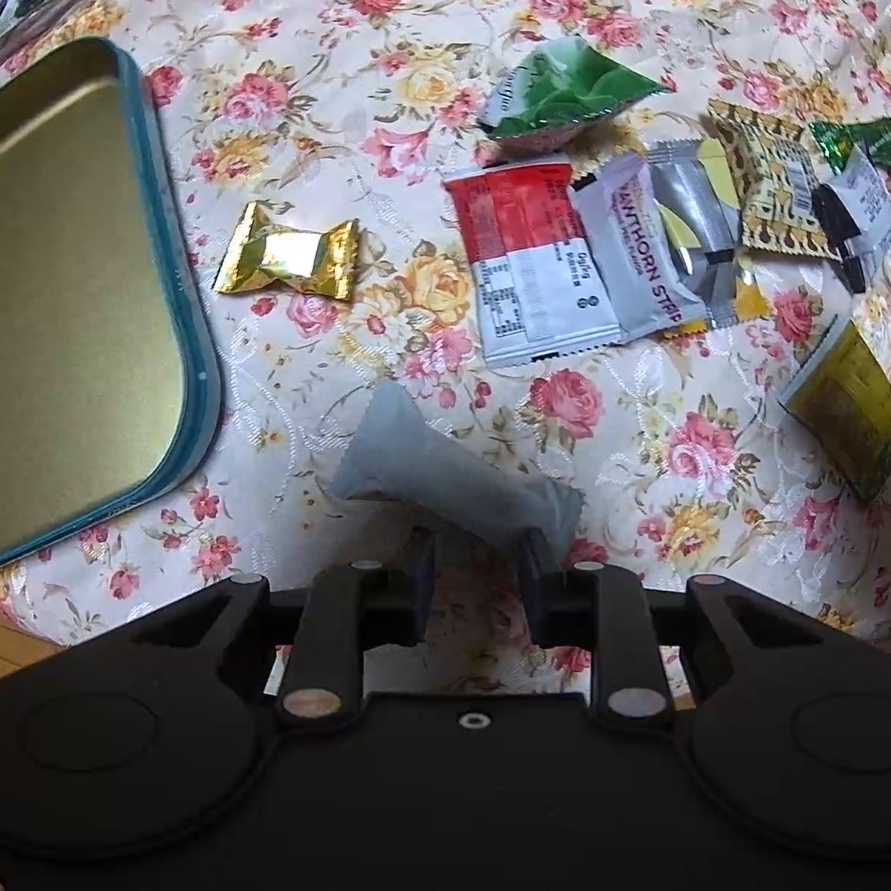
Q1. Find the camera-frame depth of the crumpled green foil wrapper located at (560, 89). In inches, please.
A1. It's roughly 6.7 inches from the lens.

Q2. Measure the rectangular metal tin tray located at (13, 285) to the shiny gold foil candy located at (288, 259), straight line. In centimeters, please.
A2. The distance is about 14.6 centimeters.

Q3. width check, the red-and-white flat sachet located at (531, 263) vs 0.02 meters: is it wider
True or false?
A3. true

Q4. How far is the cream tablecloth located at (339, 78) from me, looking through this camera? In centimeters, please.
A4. The depth is 19.6 centimeters.

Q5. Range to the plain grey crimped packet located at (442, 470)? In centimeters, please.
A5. Depth: 18.3 centimeters.

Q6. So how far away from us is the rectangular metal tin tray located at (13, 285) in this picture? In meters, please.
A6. Roughly 0.179 meters.

